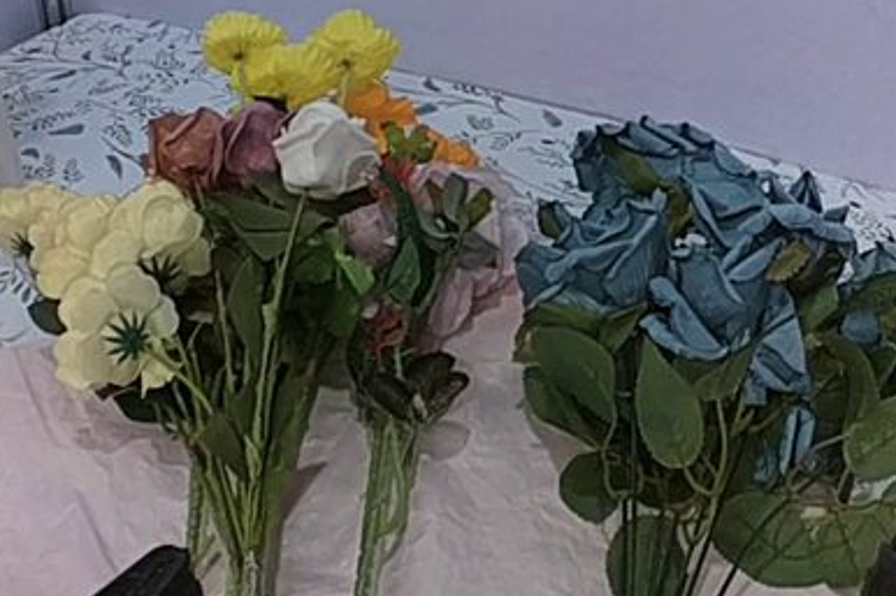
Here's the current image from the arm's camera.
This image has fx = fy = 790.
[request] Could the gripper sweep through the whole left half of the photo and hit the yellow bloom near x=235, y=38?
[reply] yes
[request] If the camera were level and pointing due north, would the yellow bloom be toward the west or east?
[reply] west
